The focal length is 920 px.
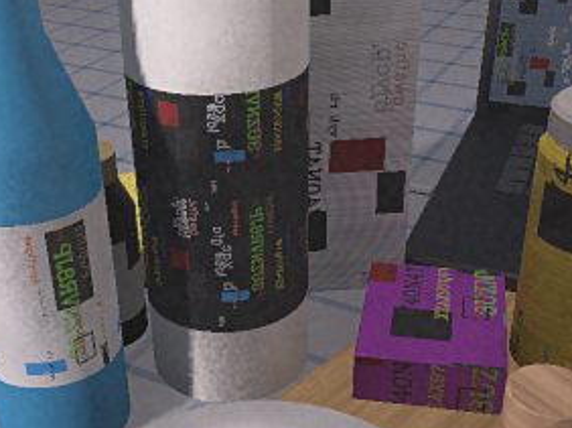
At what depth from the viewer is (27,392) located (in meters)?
0.37

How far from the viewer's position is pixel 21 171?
323 millimetres

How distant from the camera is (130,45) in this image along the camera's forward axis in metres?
0.36

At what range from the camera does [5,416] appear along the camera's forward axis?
15.11 inches

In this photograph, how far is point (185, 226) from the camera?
37.8 cm

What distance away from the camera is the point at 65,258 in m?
0.35

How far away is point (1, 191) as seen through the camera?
0.33 meters
